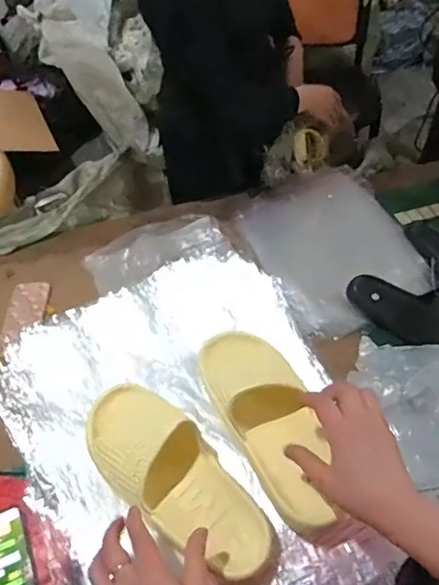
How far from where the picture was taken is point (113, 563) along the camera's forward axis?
0.45 metres

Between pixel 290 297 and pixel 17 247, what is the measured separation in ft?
2.28

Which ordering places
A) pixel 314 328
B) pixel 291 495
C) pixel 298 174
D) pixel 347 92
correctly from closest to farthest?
pixel 291 495 < pixel 314 328 < pixel 298 174 < pixel 347 92

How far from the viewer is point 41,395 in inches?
25.37

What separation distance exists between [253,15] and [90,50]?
1.31 m

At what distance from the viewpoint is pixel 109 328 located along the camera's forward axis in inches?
27.65

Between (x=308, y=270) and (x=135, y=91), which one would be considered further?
(x=135, y=91)

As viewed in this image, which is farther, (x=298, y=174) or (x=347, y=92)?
(x=347, y=92)

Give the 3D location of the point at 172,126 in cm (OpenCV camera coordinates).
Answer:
(-11.9, -41.7, 130.9)

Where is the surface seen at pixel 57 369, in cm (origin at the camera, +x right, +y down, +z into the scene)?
(-21.1, 10.0, 66.8)

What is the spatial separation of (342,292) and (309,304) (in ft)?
0.26

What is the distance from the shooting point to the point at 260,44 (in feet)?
4.04

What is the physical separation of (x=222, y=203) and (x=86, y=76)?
53.75 inches

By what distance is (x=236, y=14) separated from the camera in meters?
1.12

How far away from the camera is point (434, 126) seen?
5.634 feet

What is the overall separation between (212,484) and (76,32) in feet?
7.35

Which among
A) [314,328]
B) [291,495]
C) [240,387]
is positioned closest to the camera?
[291,495]

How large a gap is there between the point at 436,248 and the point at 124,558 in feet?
3.31

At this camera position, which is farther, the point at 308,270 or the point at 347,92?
the point at 347,92

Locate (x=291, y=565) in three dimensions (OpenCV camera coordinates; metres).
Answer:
(0.074, 0.283, 0.529)

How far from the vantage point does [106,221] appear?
4.259 ft

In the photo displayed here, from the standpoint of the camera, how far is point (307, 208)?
4.142 ft

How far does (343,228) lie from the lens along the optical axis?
120.7 cm
